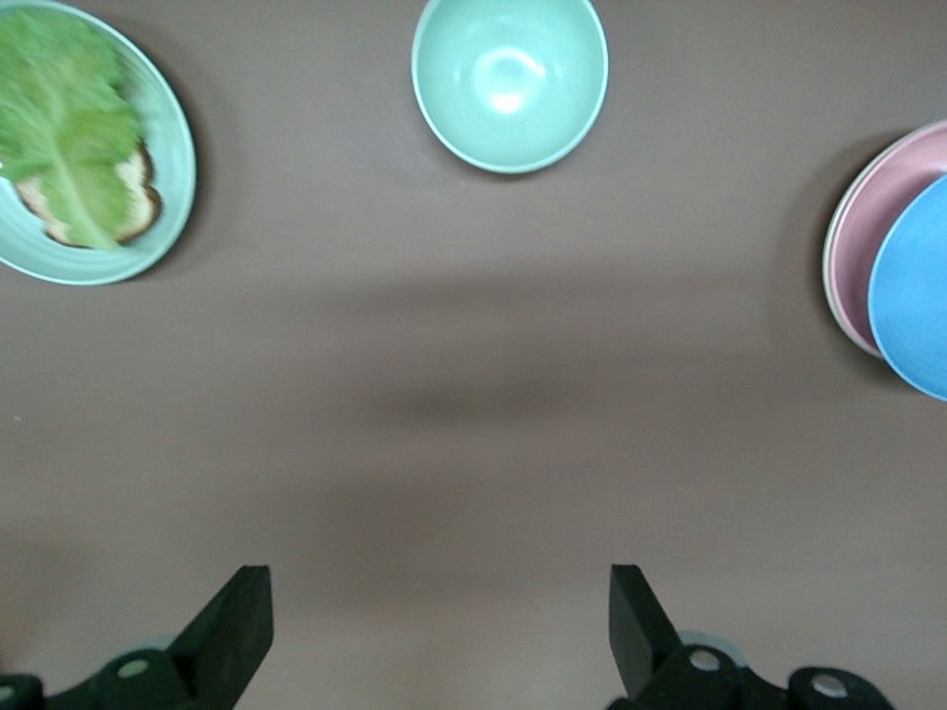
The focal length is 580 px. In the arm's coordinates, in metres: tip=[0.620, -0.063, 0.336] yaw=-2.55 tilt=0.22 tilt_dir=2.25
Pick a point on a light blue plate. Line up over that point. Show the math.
Light blue plate: pixel (508, 73)
Spot straight below the gripper: (457, 314)
Error right in the image ≈ 0.042 m
Error up in the image ≈ 0.185 m
Image right, in the arm's axes = (cos(yaw), sin(yaw)) = (cos(-2.55), sin(-2.55)) = (-0.830, -0.558)
Image up, in the arm's axes = (-sin(yaw), cos(yaw)) = (0.558, -0.830)
Move = error right · image right + error up · image up = 0.042 · (-0.830, -0.558) + 0.185 · (0.558, -0.830) = (0.068, -0.177) m
New position = tip + move = (0.620, -0.063) + (0.068, -0.177) = (0.688, -0.240) m
Length of the move = √(0.068² + (-0.177)²) = 0.190 m
Lined up before the move (within 0.02 m)? 0.190 ≥ 0.02, so no
